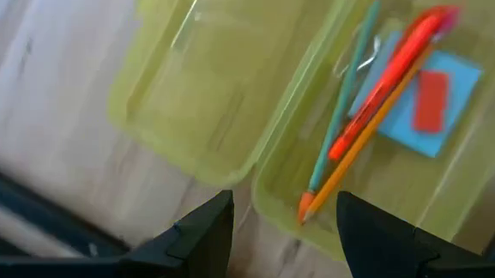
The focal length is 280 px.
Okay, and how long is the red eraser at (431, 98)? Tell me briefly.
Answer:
Around 1.9 inches, longest side.
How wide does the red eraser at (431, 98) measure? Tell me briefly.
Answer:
Around 1.0 inches, I'd say.
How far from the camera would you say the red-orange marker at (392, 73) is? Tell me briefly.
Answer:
Around 8.8 inches.
